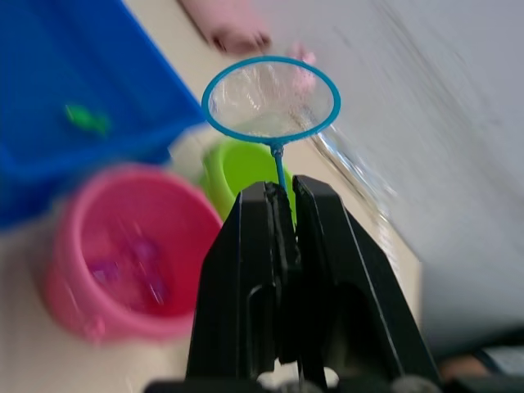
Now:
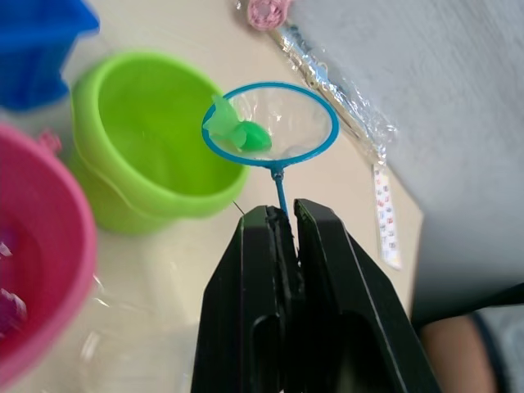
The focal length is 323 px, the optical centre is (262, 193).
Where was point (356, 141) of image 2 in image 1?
[360, 199]
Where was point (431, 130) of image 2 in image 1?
[423, 191]
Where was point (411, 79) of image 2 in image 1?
[403, 149]
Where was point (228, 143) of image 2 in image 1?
hidden
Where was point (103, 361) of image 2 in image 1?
hidden
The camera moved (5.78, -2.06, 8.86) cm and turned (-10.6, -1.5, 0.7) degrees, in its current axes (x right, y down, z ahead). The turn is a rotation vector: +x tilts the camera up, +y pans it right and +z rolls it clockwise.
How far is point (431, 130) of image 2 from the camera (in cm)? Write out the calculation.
Same point in image 1: (423, 191)
Lens distortion: small
Corrected for the turn = (423, 191) rotated by (10.6, 1.5, -0.7) degrees = (437, 128)
Shift in x = 437 - 431 = 6 px, too small to triangulate
Depth ≈ 62.0 cm
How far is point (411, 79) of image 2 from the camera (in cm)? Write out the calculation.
Same point in image 1: (403, 149)
Lens distortion: small
Corrected for the turn = (403, 149) rotated by (10.6, 1.5, -0.7) degrees = (419, 83)
Shift in x = 419 - 411 = 8 px, too small to triangulate
Depth ≈ 58.5 cm
